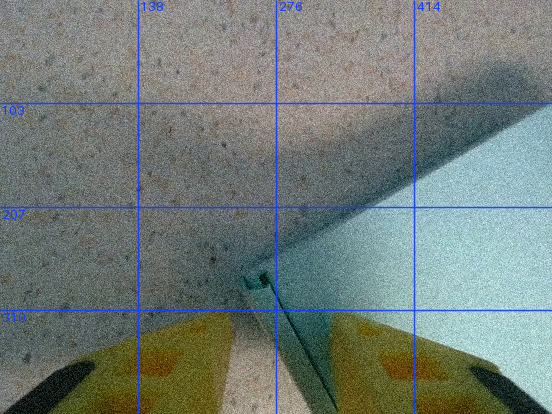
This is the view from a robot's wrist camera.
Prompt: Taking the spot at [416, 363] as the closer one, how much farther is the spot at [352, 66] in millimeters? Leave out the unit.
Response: 82

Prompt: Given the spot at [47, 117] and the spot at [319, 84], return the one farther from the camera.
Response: spot at [319, 84]

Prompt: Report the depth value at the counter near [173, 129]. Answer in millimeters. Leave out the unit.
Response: 132

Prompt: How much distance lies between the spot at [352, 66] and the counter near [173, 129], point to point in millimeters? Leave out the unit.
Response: 84

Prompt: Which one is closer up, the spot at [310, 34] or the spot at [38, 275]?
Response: spot at [38, 275]

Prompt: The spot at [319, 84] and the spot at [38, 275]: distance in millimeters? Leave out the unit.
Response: 132

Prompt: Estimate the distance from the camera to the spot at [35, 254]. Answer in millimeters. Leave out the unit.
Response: 117

